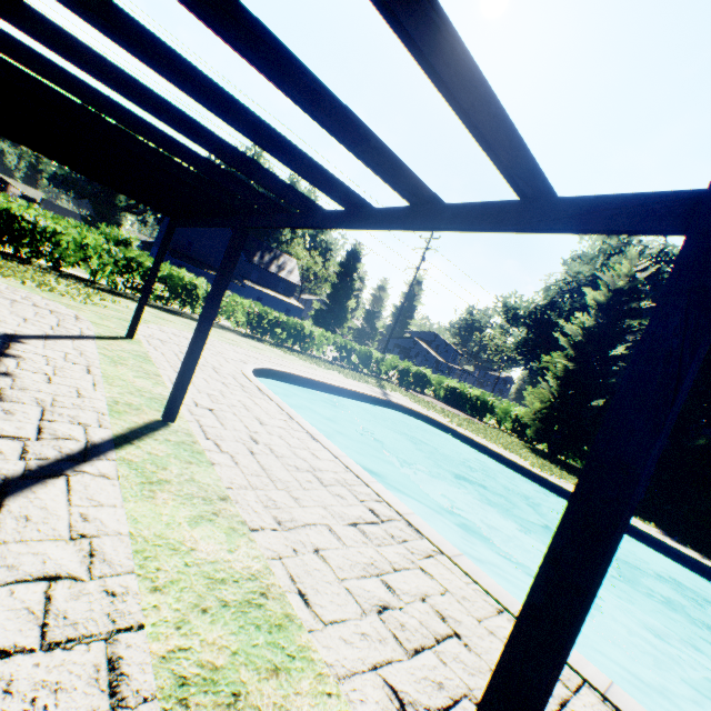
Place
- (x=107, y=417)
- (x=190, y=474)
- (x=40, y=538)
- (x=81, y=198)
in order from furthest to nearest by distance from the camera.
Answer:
(x=81, y=198) → (x=107, y=417) → (x=190, y=474) → (x=40, y=538)

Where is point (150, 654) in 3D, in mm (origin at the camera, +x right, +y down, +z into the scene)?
(-1136, 1659, 1970)

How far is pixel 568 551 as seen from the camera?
127 cm

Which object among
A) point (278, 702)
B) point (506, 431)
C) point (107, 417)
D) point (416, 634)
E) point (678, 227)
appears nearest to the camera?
point (678, 227)

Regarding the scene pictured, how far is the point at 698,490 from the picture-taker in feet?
53.8

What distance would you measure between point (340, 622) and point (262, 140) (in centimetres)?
358

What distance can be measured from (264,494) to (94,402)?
2604mm

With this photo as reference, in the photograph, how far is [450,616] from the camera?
329 centimetres

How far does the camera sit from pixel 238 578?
274cm

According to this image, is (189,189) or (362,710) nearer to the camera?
(362,710)

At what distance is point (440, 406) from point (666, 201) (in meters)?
23.8

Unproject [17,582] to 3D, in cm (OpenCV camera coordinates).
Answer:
(-196, 131, 205)

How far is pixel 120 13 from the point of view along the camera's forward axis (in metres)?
1.89

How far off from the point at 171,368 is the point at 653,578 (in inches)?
553

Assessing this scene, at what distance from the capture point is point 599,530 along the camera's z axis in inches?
48.1

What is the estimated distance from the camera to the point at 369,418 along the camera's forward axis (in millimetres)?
16047

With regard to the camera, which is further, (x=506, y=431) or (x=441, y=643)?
(x=506, y=431)

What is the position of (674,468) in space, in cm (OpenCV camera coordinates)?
(1421, 502, 1582)

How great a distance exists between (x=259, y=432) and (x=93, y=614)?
3862 mm

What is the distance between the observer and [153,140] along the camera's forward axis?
11.1 ft

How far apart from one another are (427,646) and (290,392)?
10784 millimetres

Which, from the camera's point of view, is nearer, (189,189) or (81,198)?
(189,189)

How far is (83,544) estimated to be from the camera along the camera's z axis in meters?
2.48
